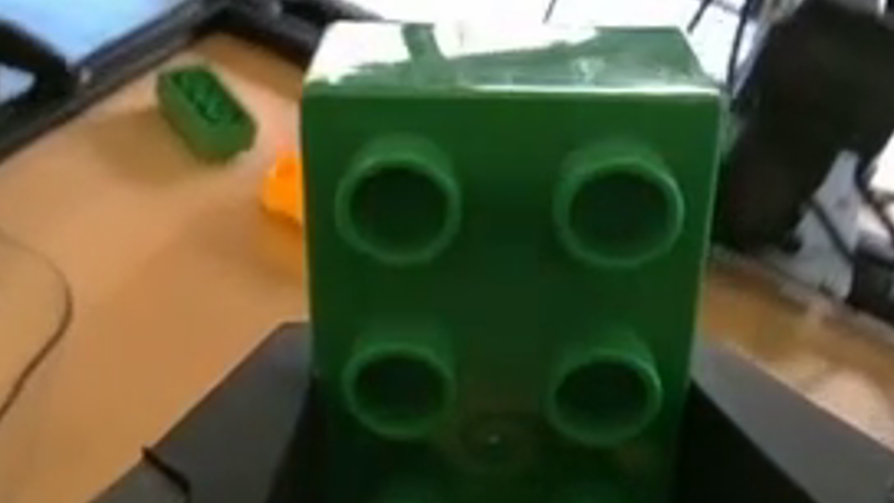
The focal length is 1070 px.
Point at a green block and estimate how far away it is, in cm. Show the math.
Position in the image: (517, 356)
Edge pixels: (312, 366), (687, 372)
Apparent span = √((687 - 312)² + (372 - 366)²) = 375 px
Real span ≈ 3.1 cm
Depth = focal length · real span / apparent span = 1070 · 3.1 / 375 = 8.8 cm
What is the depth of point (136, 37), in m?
0.658
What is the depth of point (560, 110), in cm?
8.1
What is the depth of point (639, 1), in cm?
295.3
